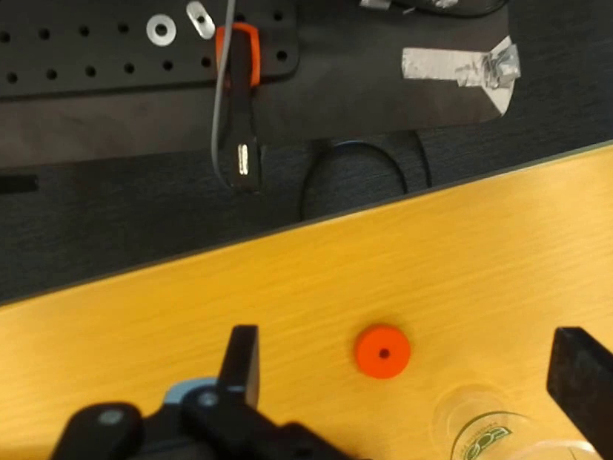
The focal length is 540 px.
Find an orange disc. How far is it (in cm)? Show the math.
Position in the image: (382, 346)
Edge pixels: (355, 352), (410, 352)
Size in pixels = 410 - 355 = 55 px
Actual size ≈ 3.7 cm
Depth = focal length * actual size / size in pixels = 540 * 3.7 / 55 = 36.3 cm
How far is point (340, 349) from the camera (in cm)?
36.7
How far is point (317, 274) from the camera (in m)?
0.357
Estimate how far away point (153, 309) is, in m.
0.355
